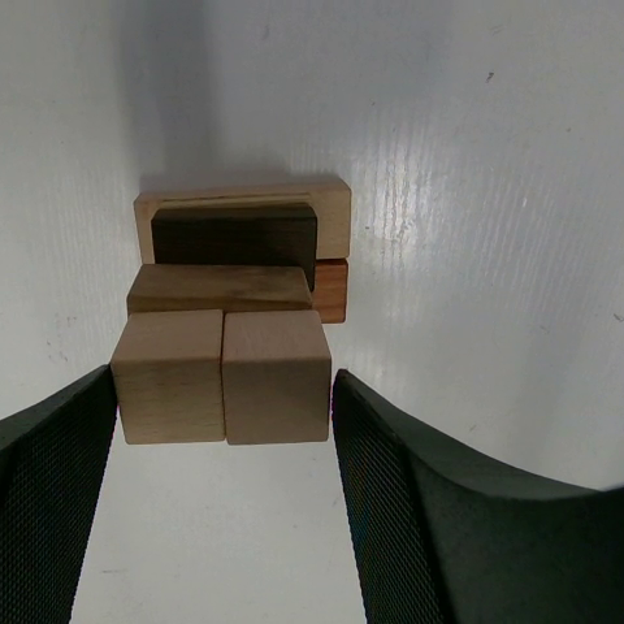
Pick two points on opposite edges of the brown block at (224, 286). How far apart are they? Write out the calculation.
Physical span ≈ 5.7 cm
Opposite edges: (131, 288), (307, 286)
Apparent span = √((307 − 131)² + (288 − 286)²) = 176 px
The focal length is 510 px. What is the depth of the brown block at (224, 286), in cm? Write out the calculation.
Distance = focal length × physical span / apparent span = 510 × 5.7 / 176 = 16.5 cm
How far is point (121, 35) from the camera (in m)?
0.191
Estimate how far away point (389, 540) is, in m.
0.090
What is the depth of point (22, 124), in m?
0.205
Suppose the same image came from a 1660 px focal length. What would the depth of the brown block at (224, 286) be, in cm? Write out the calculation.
Distance = focal length × physical span / apparent span = 1660 × 5.7 / 176 = 53.8 cm
